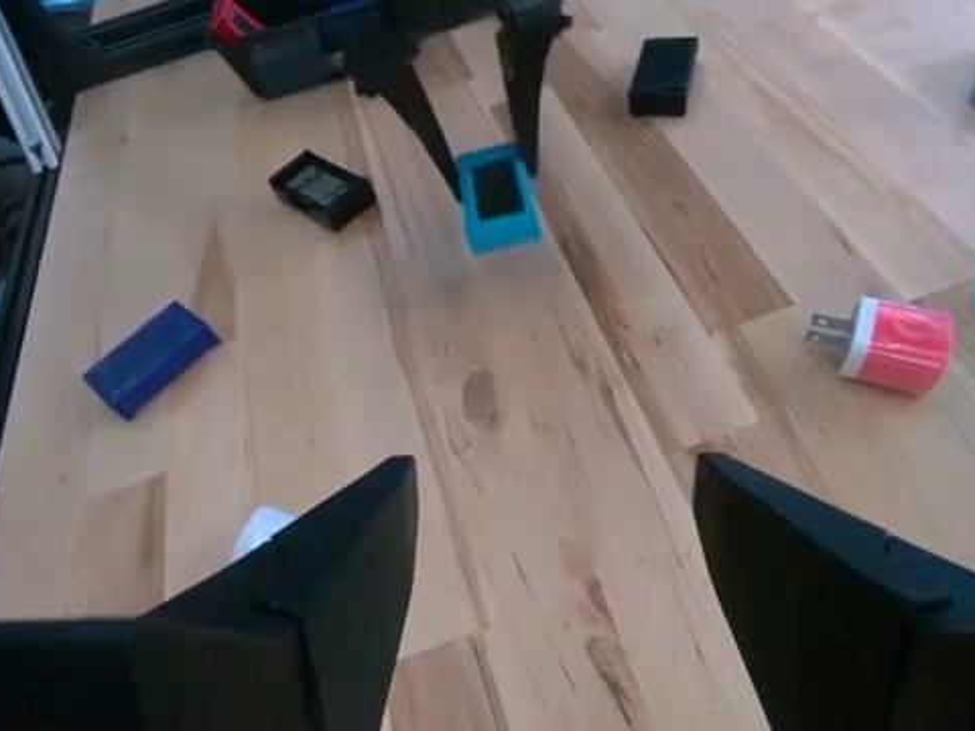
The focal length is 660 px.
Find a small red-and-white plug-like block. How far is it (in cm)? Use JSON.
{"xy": [892, 342], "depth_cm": 25.5}
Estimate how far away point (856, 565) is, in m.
0.067
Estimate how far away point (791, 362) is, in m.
0.290
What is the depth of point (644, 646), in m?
0.235
